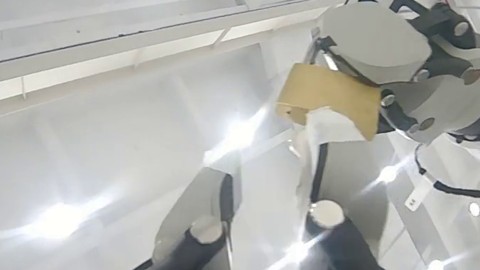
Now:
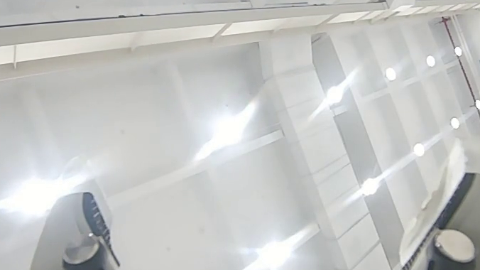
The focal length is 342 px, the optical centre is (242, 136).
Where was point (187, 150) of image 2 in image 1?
[200, 159]
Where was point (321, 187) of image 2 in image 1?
hidden
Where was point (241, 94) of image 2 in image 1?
[248, 97]
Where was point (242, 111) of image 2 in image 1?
[252, 114]
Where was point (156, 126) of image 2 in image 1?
[167, 139]
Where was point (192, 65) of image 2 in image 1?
[195, 74]
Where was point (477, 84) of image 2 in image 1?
out of view
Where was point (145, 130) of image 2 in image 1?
[157, 144]
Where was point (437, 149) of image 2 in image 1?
hidden
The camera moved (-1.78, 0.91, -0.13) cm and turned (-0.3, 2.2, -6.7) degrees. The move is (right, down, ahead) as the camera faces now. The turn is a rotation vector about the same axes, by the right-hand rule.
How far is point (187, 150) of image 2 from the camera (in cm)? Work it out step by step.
In image 1: (200, 159)
Lens distortion: small
Without the rotation = (200, 159) rotated by (0.3, -2.2, 6.7) degrees = (184, 151)
Shift in x = 184 - 187 = -3 px, too small to triangulate
Estimated depth ≈ 317.4 cm
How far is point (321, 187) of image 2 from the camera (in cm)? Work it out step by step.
In image 1: hidden, so can't triangulate
Estimated depth ≈ 370.7 cm
